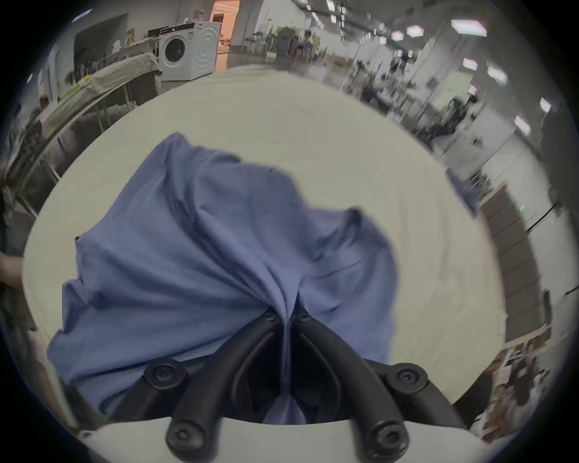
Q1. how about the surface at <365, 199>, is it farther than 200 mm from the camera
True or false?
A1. True.

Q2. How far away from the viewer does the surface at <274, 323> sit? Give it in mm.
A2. Around 86 mm.

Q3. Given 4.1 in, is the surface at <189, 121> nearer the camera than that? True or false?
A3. False.

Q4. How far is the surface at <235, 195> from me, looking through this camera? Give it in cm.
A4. Around 14.9 cm.

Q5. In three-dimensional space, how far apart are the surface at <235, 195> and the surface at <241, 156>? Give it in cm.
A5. Around 9.5 cm.

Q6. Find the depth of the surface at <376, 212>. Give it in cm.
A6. Around 23.7 cm.

